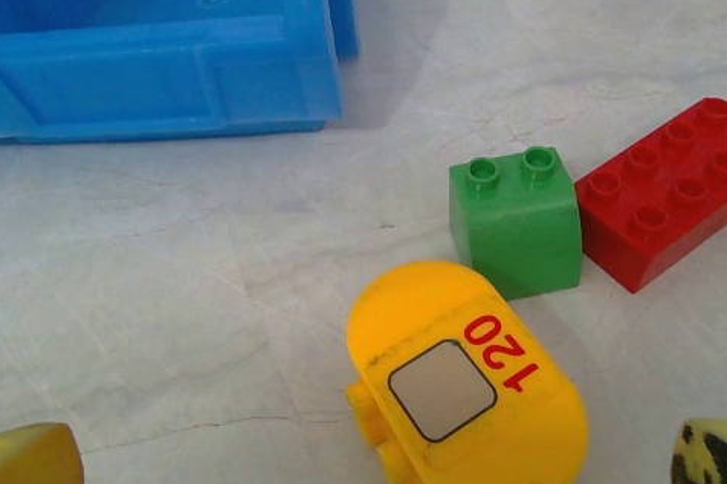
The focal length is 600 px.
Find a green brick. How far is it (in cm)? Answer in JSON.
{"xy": [513, 223], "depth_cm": 16.3}
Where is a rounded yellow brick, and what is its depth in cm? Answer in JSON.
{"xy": [472, 409], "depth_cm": 12.7}
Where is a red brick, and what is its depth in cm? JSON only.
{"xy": [681, 185], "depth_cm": 16.9}
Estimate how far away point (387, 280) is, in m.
0.15
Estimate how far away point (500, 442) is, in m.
0.12
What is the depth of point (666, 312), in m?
0.17
